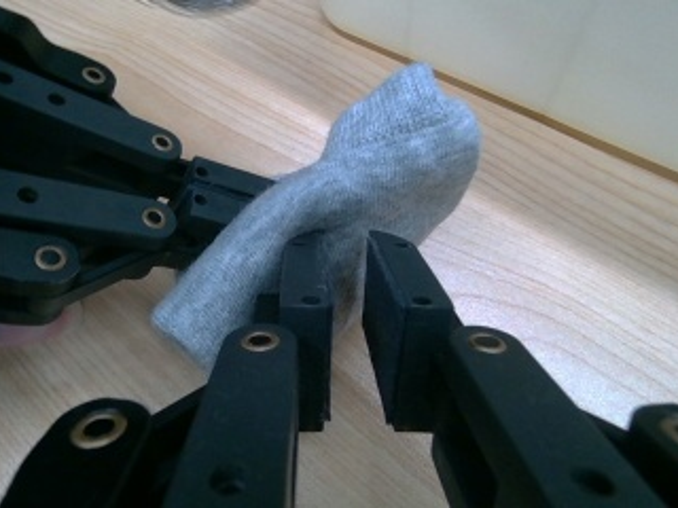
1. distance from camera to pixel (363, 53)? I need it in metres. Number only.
0.195
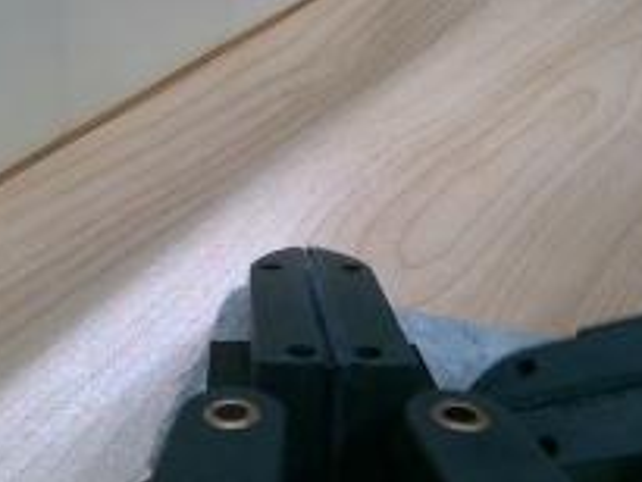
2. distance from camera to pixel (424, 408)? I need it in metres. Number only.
0.072
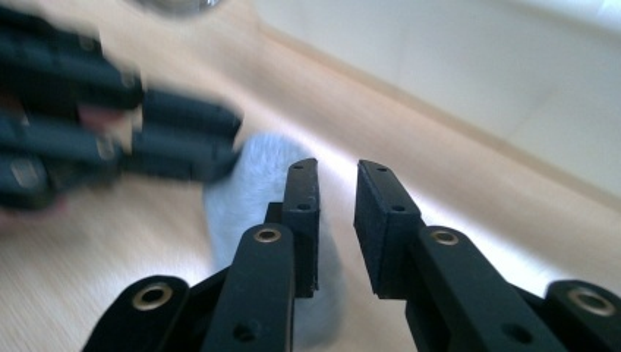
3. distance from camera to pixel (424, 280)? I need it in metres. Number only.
0.066
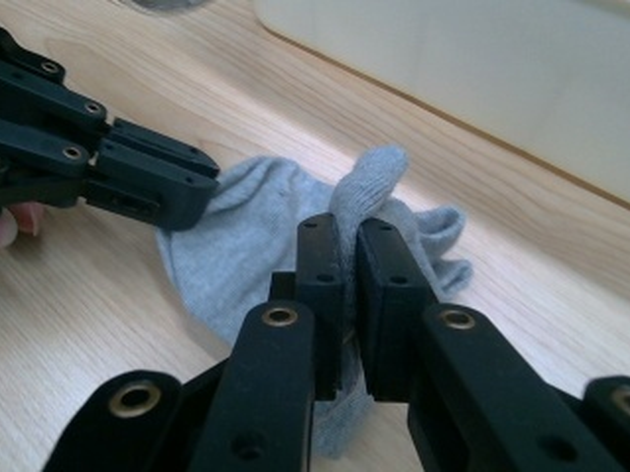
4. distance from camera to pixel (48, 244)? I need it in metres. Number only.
0.175
